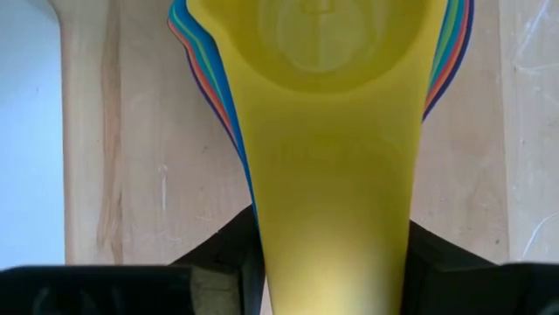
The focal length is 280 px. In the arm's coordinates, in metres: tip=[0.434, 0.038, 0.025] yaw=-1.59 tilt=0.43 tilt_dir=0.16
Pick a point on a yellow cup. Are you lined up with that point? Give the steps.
Yellow cup: pixel (336, 131)
Spot straight below the gripper: (307, 207)
Gap right in the picture ≈ 0.006 m
Gap up in the picture ≈ 0.022 m
Picture right, in the arm's axes = (cos(yaw), sin(yaw)) = (cos(-1.59), sin(-1.59)) = (-0.019, -1.000)
Picture up, in the arm's axes = (-sin(yaw), cos(yaw)) = (1.000, -0.019)
Move = gap right × picture right + gap up × picture up = 0.006 × (-0.019, -1.000) + 0.022 × (1.000, -0.019) = (0.022, -0.006) m
Target = tip + move = (0.434, 0.038) + (0.022, -0.006) = (0.456, 0.032) m
Length of the move = √(0.022² + (-0.006)²) = 0.023 m
Lined up (within 0.02 m)? 0.023 ≥ 0.02, so no
